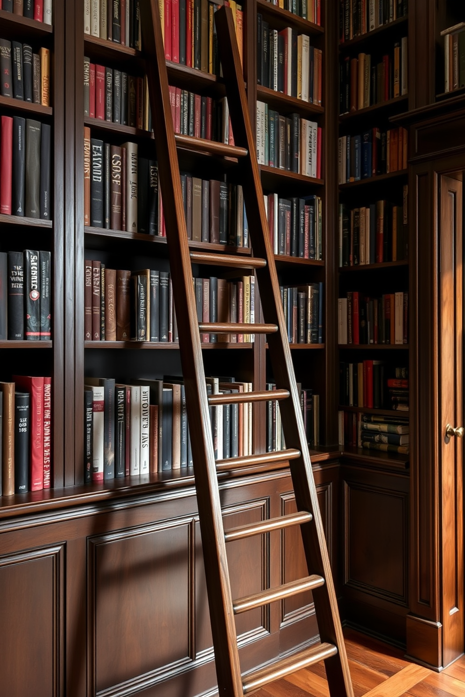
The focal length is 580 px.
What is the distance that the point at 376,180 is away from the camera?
267cm

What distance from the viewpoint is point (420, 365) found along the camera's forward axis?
245cm

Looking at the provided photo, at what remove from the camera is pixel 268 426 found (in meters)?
2.51

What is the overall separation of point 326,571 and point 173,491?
588 mm

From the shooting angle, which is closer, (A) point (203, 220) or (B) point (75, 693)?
(B) point (75, 693)

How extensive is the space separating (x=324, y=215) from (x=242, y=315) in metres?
0.75

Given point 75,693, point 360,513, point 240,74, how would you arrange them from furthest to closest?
point 360,513
point 240,74
point 75,693

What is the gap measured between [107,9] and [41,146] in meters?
0.57

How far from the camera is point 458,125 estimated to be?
2.30 m

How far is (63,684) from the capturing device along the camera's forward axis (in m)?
1.80

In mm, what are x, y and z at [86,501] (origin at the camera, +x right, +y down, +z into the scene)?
(-460, 482, 1825)

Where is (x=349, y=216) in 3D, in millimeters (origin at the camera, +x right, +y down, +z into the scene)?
(567, -637, 2807)

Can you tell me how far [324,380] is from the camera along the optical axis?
278 cm

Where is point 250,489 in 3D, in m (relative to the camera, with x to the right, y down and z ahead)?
(0.07, 0.57, 2.33)

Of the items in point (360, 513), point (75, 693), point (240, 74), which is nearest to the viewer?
point (75, 693)

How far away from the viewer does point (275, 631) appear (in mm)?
2412

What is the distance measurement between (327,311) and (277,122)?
0.88 meters

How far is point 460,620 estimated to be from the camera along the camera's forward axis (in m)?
2.49

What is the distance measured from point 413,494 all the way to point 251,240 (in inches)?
50.0

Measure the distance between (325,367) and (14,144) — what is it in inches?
65.0

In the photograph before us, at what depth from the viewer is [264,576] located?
7.79 ft

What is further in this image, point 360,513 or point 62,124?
point 360,513
